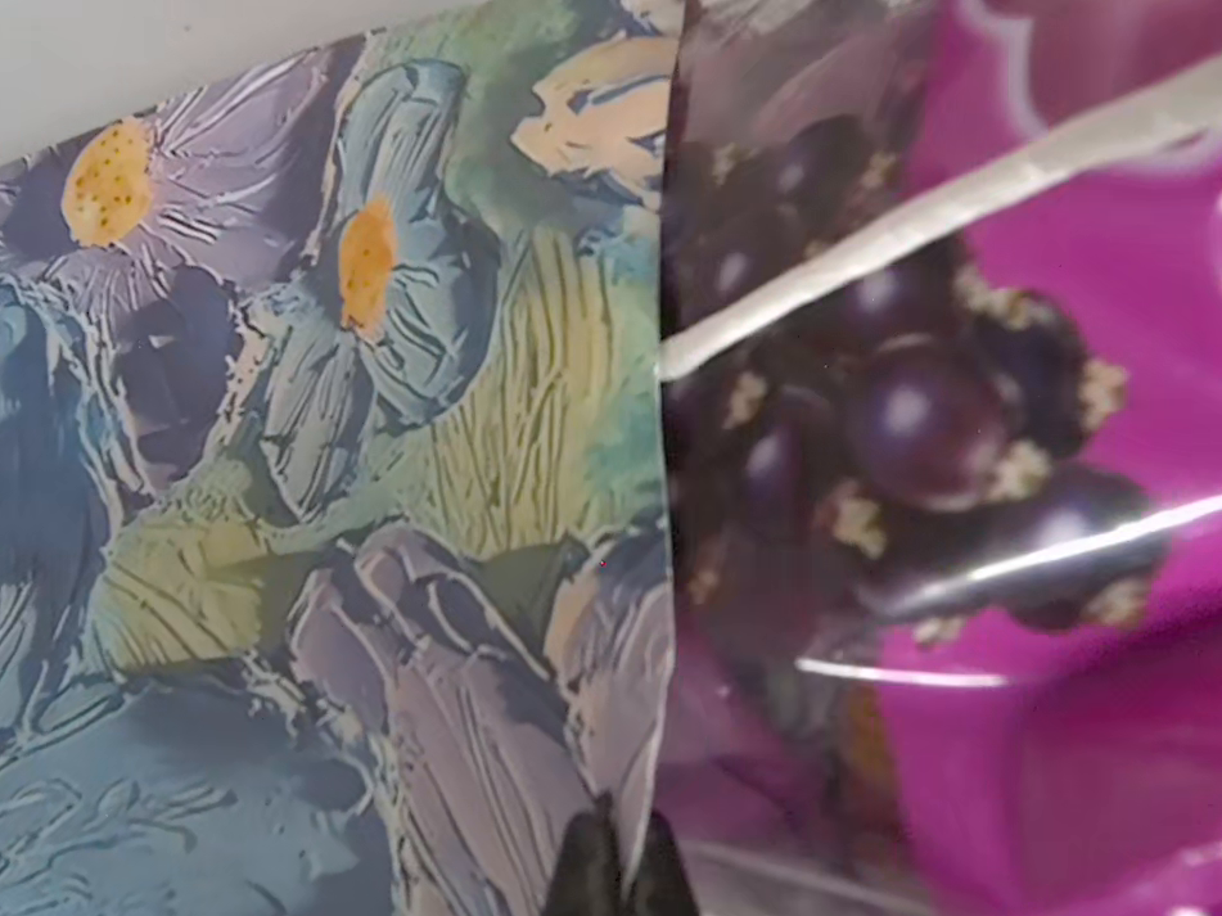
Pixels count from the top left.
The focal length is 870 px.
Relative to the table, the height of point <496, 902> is 24.0 centimetres.
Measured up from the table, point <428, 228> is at 22.6 centimetres.
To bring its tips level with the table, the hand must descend 26.4 centimetres.
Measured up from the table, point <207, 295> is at 18.3 centimetres.
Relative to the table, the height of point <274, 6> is 0.0 centimetres.
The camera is 36.4 centimetres above the table.
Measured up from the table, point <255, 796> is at 20.6 centimetres.
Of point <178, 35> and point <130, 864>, point <178, 35> is lower.
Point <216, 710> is 19.7 centimetres above the table.
